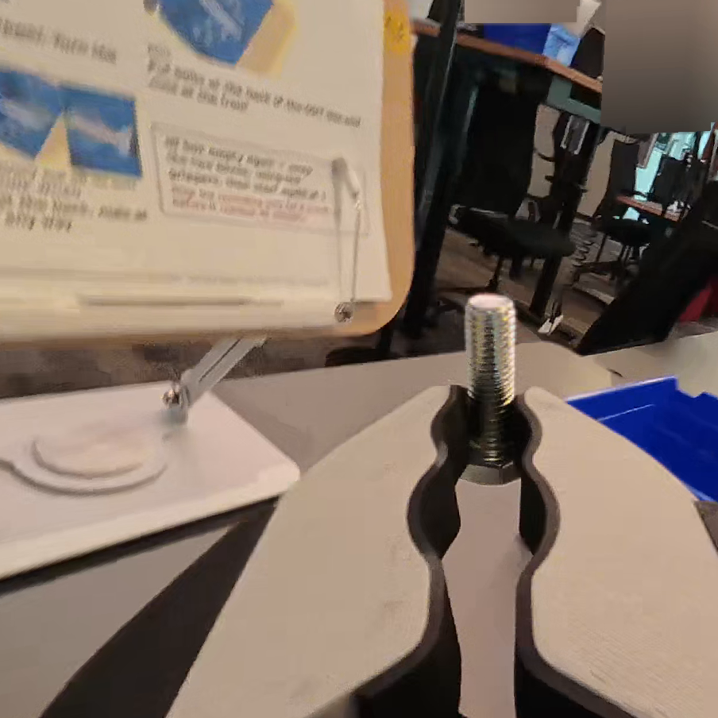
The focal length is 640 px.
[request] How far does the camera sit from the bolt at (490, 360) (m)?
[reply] 0.118
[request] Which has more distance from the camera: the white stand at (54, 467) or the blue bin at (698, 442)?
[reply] blue bin
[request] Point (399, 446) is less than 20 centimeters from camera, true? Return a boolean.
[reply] True
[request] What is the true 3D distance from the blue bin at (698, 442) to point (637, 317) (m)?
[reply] 0.792
